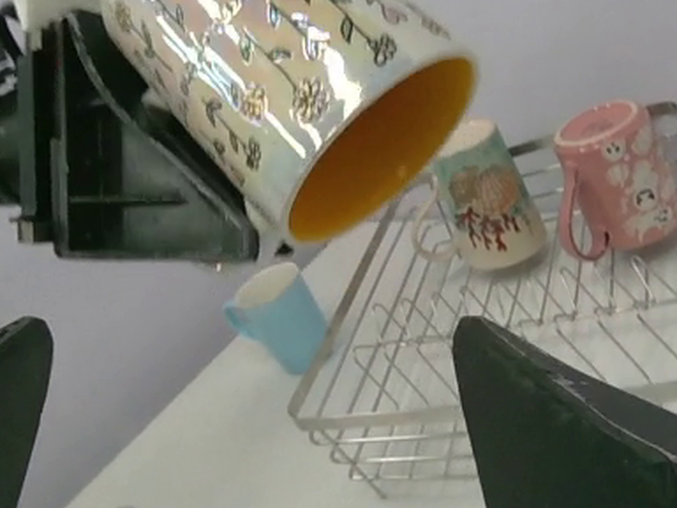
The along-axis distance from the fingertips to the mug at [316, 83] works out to 8.6 centimeters.
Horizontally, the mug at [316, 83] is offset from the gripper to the right.
